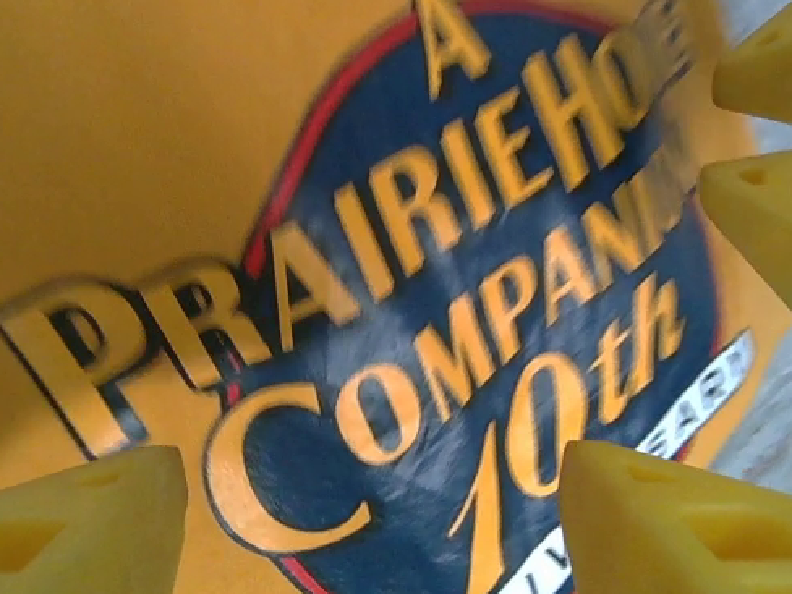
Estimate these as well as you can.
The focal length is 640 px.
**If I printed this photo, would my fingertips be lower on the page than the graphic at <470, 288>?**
yes

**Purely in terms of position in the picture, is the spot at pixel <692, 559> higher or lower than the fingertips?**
lower

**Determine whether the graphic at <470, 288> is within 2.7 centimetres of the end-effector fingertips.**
no

